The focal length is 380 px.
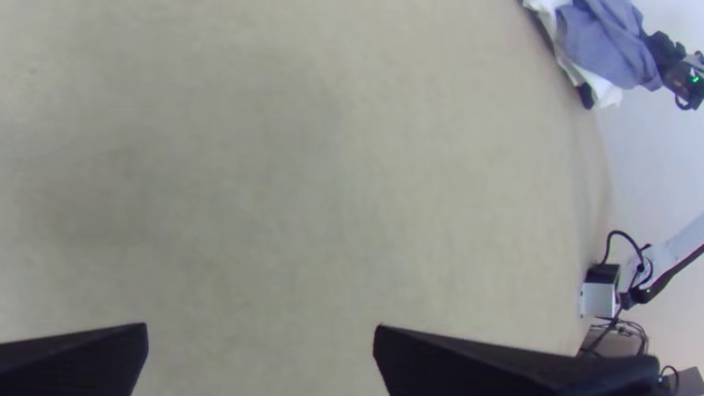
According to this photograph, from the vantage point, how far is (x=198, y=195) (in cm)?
17.1

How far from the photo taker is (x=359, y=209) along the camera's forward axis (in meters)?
0.232

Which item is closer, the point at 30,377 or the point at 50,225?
the point at 30,377

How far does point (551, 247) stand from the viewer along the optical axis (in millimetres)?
418

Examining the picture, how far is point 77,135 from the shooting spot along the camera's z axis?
0.450 feet

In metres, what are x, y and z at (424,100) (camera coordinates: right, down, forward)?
(0.057, -0.073, 0.282)

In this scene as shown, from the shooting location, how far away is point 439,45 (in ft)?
1.009

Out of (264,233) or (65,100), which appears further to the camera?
(264,233)

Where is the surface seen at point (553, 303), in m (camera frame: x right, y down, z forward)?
(0.260, 0.119, 0.423)

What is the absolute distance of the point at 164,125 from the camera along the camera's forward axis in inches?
6.43

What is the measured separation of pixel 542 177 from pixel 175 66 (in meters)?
0.396

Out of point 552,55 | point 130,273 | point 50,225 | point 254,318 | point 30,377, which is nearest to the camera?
point 30,377

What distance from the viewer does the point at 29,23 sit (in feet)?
0.401

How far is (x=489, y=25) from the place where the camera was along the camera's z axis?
0.379m

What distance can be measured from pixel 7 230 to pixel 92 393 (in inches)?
4.31

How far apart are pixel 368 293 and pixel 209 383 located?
0.357ft

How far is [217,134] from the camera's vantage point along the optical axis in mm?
180

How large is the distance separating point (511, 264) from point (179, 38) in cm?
33.1

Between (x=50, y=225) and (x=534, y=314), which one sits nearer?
(x=50, y=225)

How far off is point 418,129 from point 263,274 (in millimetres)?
155

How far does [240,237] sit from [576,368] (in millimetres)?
160

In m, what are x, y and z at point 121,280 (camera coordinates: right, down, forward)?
(-0.100, 0.036, 0.144)

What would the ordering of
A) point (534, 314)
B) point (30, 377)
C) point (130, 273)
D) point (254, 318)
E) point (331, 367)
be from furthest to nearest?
1. point (534, 314)
2. point (331, 367)
3. point (254, 318)
4. point (130, 273)
5. point (30, 377)
